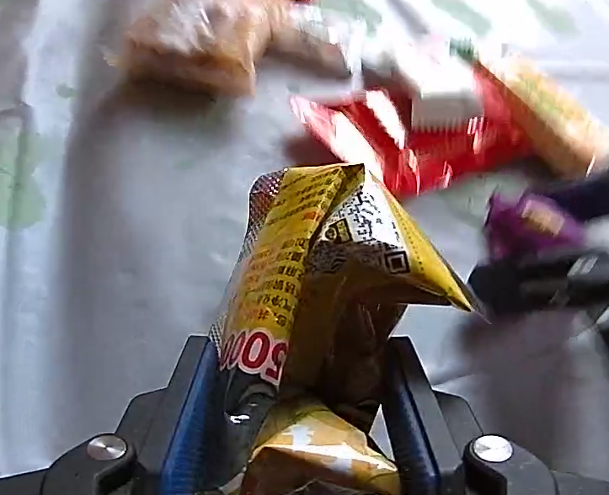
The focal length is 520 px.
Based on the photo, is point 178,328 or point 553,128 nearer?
point 178,328

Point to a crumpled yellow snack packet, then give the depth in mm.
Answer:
(327,288), 110 mm

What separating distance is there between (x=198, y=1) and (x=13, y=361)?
0.588ft

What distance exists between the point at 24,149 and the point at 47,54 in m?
0.074

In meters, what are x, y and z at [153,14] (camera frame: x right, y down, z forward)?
(-0.072, -0.110, 0.221)

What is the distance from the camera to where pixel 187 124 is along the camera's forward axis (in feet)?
0.715

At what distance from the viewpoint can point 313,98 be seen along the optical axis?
24.1 centimetres

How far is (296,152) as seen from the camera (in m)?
0.215

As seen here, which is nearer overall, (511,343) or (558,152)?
(511,343)

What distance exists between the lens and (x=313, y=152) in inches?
8.53

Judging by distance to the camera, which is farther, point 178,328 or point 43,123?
point 43,123

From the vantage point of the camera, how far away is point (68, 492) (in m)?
0.066

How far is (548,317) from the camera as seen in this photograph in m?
0.179

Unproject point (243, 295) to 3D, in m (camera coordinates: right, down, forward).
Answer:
(-0.013, 0.011, 0.114)

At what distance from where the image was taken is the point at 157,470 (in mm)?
75

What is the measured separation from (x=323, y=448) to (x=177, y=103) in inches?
6.94

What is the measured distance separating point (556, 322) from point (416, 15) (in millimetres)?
230

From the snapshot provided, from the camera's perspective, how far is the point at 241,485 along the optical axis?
98 mm
